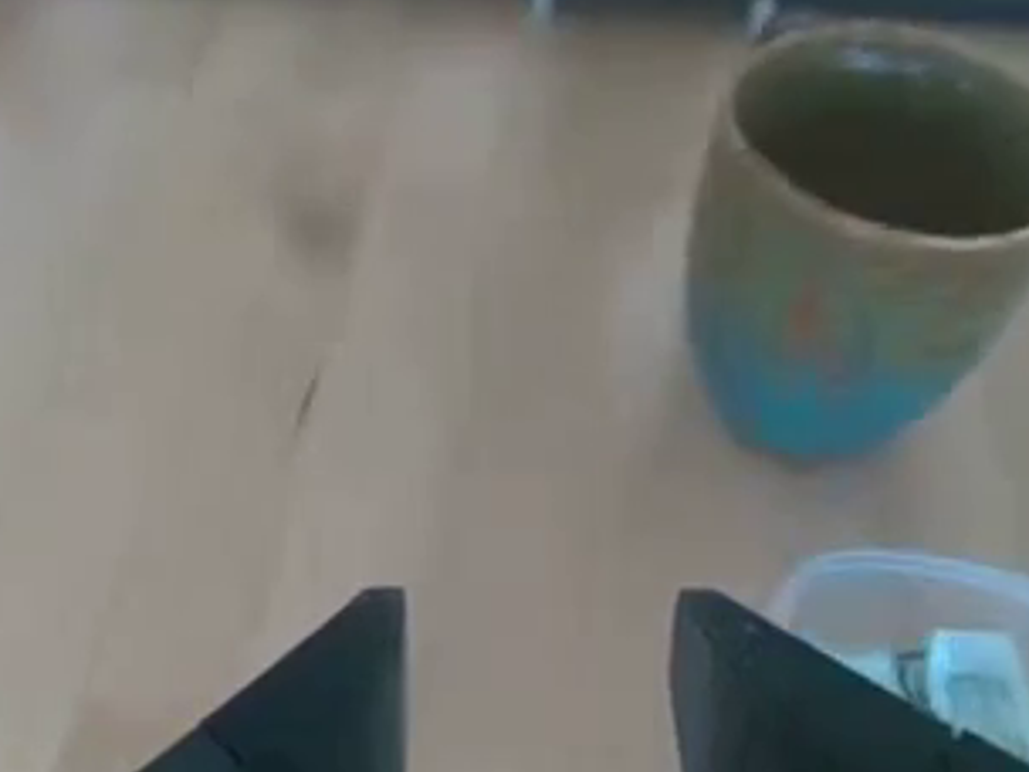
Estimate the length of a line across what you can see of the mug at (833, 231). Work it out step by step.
True size ≈ 9.1 cm
Edge pixels: (709, 157), (1000, 331)
Apparent size = sqrt((1000 - 709)^2 + (331 - 157)^2) = 339 px
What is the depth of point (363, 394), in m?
0.387
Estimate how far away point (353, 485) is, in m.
0.363
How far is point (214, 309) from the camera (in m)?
0.412
